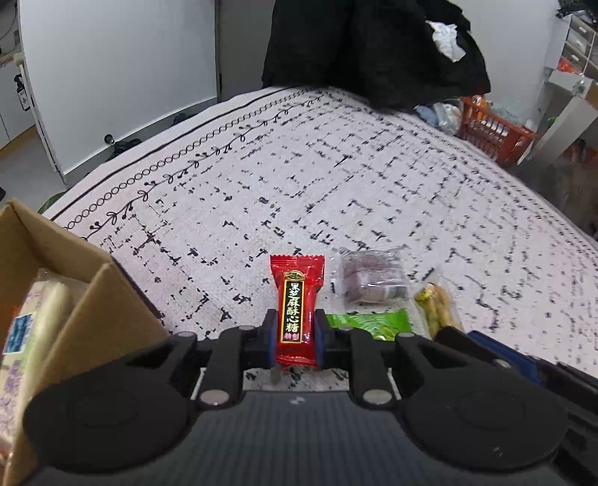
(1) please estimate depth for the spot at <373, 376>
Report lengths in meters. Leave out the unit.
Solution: 0.069
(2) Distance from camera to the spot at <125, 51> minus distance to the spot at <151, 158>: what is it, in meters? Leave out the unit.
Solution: 0.457
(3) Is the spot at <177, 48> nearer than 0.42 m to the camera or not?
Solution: No.
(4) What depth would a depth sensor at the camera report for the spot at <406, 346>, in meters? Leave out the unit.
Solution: 0.085
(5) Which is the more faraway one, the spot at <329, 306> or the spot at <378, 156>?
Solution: spot at <378, 156>
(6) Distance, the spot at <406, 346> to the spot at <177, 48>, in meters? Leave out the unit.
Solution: 1.371
